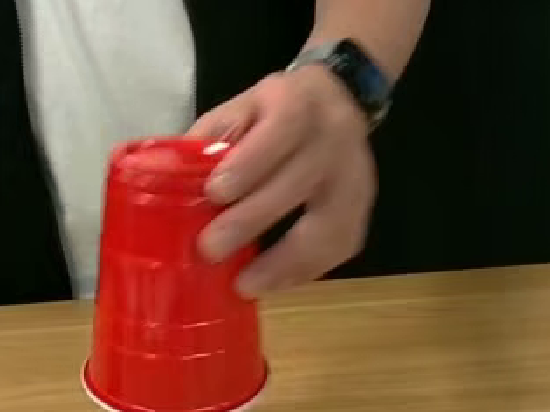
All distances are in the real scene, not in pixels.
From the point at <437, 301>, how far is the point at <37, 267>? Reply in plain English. From the point at <437, 301> to the point at <37, 267> it is 15.5 inches.
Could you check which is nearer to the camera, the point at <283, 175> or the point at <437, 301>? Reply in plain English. The point at <283, 175> and the point at <437, 301> differ in depth, and the closer of them is the point at <283, 175>.
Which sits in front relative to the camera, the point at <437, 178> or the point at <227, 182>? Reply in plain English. Between the point at <437, 178> and the point at <227, 182>, the lens is nearest to the point at <227, 182>.
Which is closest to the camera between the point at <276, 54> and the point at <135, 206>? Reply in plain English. Of the point at <276, 54> and the point at <135, 206>, the lower depth value goes to the point at <135, 206>.
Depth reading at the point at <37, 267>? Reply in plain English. In this image, the depth of the point at <37, 267> is roughly 26.7 inches.
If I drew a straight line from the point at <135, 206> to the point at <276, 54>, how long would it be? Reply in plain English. The segment joining the point at <135, 206> and the point at <276, 54> has a length of 15.1 inches.
